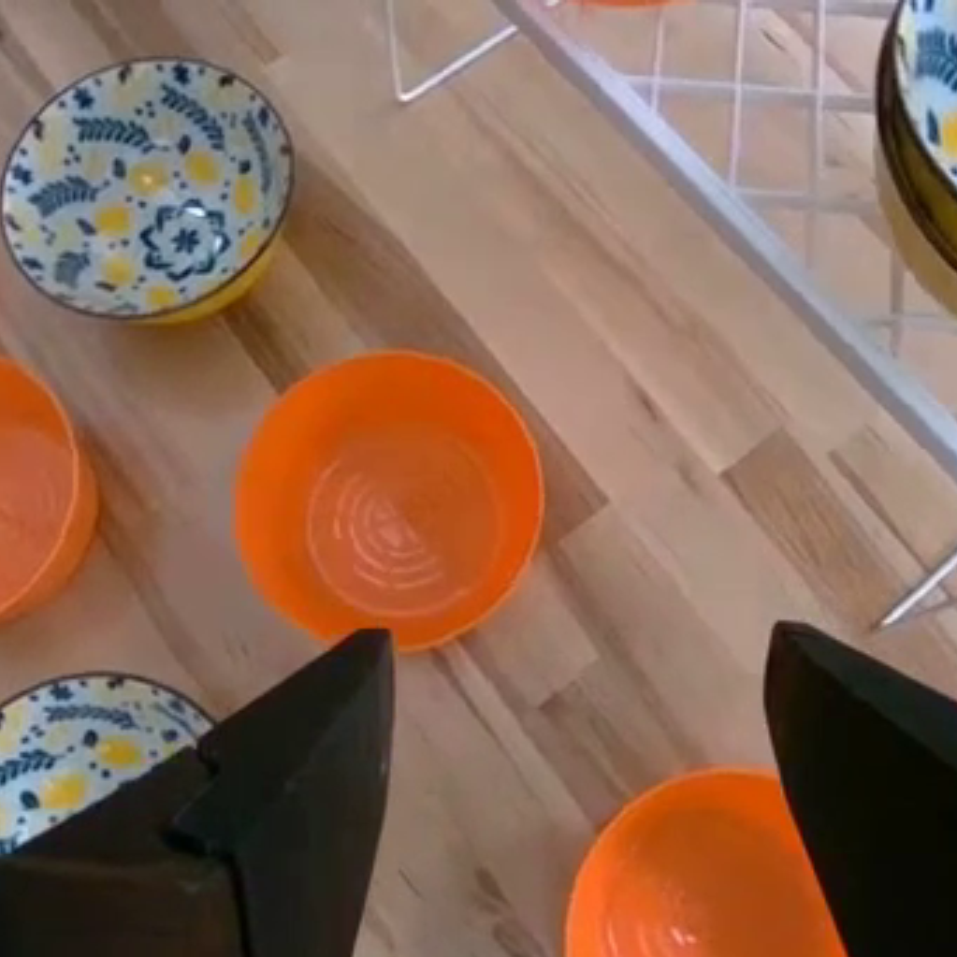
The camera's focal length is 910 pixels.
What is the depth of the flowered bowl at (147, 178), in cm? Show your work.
True size ≈ 11.2 cm
Opposite edges: (147, 60), (147, 321)
Apparent size = 321 - 60 = 261 px
Distance from the camera = focal length * true size / apparent size = 910 * 11.2 / 261 = 39.0 cm
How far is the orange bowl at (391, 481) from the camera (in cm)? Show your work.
True size ≈ 12.1 cm
Opposite edges: (239, 477), (539, 520)
Apparent size = sqrt((539 - 239)^2 + (520 - 477)^2) = 303 px
Distance from the camera = focal length * true size / apparent size = 910 * 12.1 / 303 = 36.3 cm
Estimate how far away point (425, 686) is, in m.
0.382
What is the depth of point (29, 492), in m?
0.399
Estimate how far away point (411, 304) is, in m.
0.423
